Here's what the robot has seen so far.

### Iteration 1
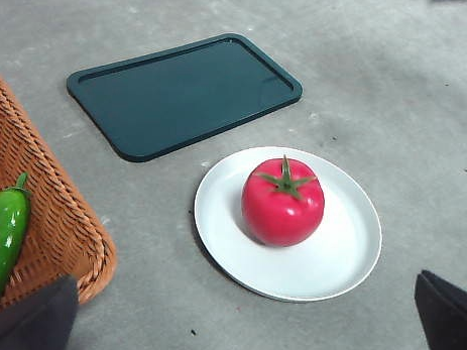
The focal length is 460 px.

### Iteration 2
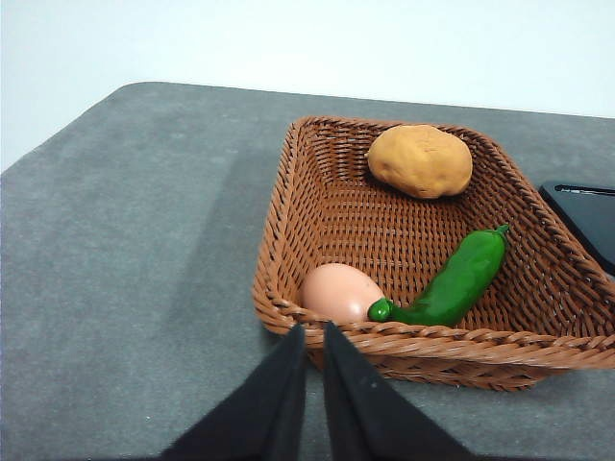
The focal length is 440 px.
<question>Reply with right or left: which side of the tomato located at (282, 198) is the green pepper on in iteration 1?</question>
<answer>Left.</answer>
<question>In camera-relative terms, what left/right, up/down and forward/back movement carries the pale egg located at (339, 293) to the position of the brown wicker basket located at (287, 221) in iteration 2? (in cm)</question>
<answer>3 centimetres to the left, 4 centimetres up, 3 centimetres forward.</answer>
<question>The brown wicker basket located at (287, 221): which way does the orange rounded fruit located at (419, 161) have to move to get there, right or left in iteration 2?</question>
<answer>Left.</answer>
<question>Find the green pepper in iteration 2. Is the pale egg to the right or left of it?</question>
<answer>Left.</answer>
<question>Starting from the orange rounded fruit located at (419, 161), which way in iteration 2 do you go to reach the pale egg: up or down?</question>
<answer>Down.</answer>
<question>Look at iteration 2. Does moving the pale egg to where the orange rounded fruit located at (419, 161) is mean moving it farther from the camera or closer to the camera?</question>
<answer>Farther.</answer>
